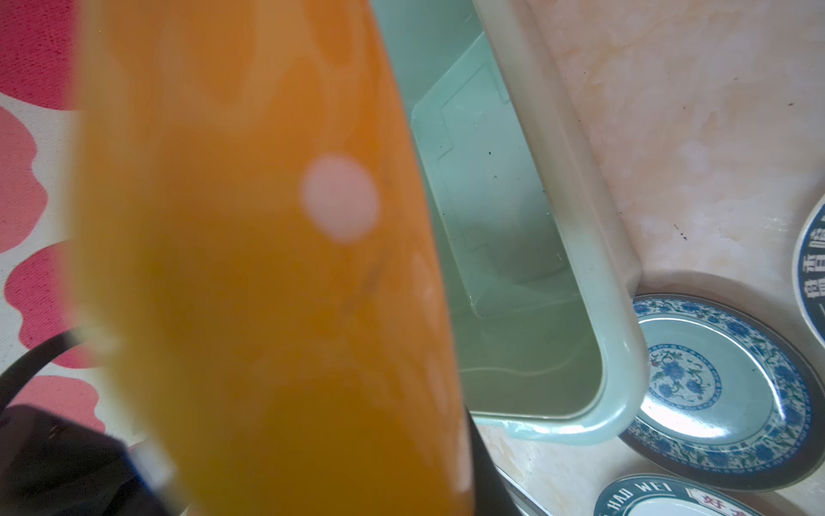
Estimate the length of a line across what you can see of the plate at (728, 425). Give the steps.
Real size ≈ 13.9 cm
Opposite edges: (718, 487), (736, 310)
Apparent size = sqrt((736 - 718)^2 + (487 - 310)^2) = 178 px
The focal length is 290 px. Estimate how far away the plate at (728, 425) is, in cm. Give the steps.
Depth = focal length * real size / apparent size = 290 * 13.9 / 178 = 22.6 cm
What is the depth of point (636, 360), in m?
0.117
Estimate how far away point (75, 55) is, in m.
0.076
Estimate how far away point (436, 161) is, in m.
0.403
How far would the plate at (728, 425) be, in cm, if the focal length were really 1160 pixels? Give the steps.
Depth = focal length * real size / apparent size = 1160 * 13.9 / 178 = 90.6 cm
